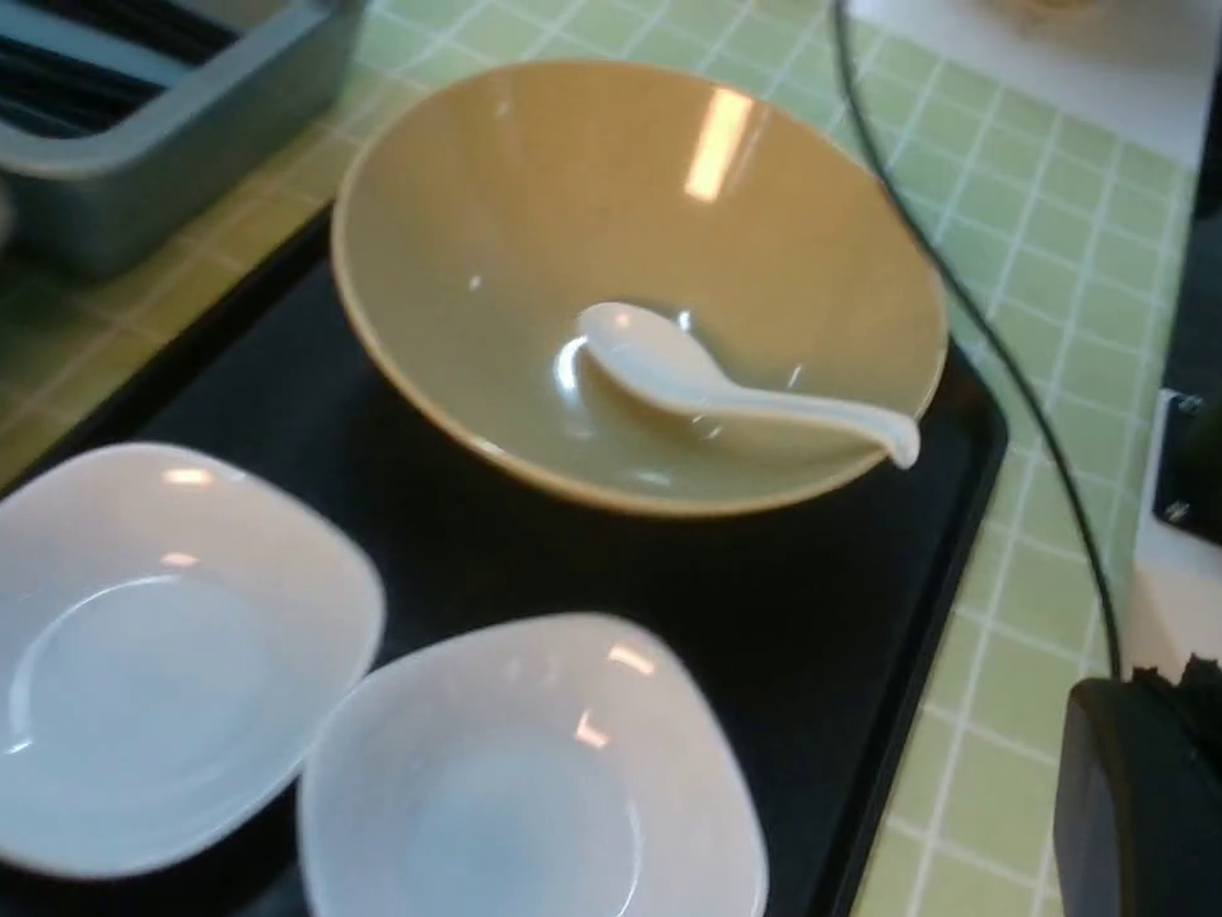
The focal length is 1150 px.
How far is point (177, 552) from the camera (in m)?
0.374
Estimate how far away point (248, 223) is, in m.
0.492
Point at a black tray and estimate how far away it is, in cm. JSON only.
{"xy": [796, 596], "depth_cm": 43.6}
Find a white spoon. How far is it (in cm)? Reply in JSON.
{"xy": [643, 348], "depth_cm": 46.0}
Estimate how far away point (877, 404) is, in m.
0.424
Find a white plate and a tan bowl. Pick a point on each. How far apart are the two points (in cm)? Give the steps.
White plate: at (150, 606), depth ≈ 36.7 cm
Tan bowl: at (581, 182), depth ≈ 48.5 cm
Gap in the image plane ≈ 20.4 cm
Depth gap = 48.5 - 36.7 = 11.8 cm
Distance = √(gap in the image plane² + depth gap²) = √(20.4² + 11.8²) = 23.6 cm
